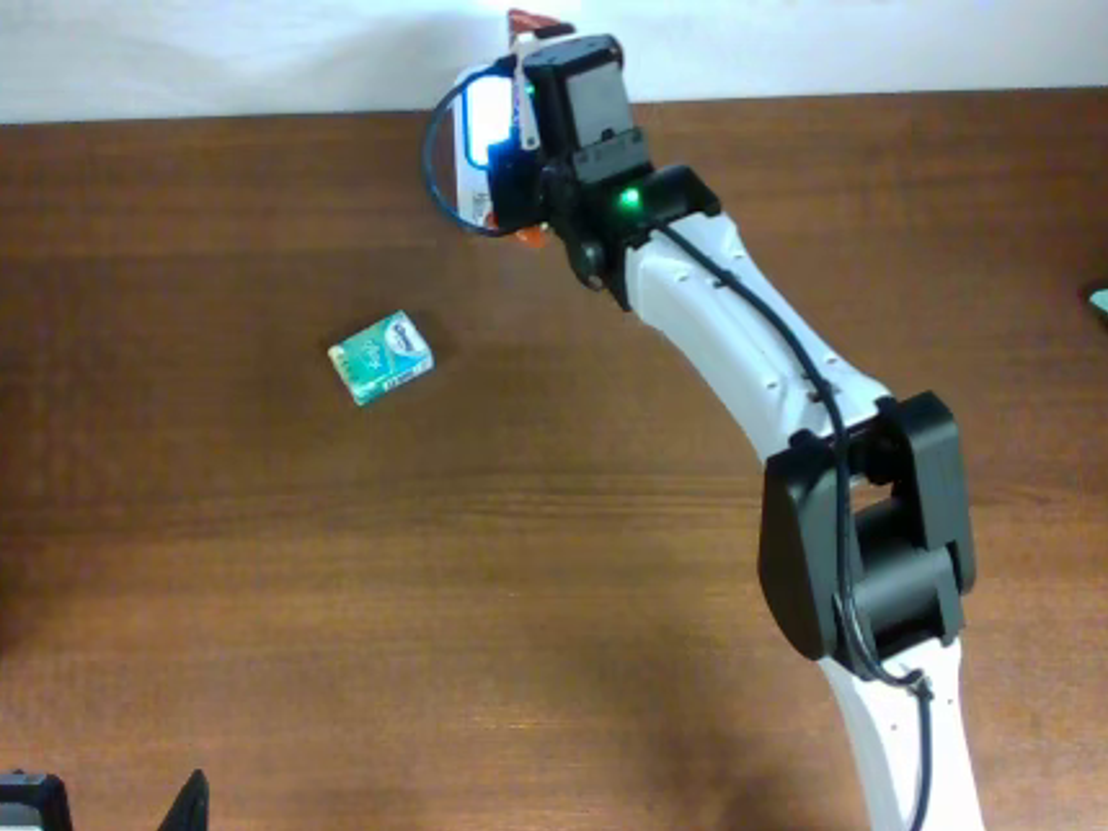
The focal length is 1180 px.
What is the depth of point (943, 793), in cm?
63.5
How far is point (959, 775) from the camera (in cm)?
63.6
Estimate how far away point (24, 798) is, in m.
0.62
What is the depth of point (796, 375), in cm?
59.1
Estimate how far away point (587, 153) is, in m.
0.72
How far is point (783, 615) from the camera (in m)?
0.63
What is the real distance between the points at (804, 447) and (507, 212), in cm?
37.1
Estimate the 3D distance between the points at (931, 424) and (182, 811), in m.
0.40
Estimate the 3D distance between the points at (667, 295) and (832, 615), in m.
0.20
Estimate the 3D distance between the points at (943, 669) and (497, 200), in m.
0.45
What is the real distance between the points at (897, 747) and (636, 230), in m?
0.32
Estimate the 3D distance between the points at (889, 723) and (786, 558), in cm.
11.0
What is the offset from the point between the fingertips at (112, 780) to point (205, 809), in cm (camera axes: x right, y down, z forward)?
5.2, 1.1, -1.4
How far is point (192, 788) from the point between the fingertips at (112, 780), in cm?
5.6
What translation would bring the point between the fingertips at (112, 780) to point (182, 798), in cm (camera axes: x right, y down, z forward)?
4.6, -0.1, -3.6
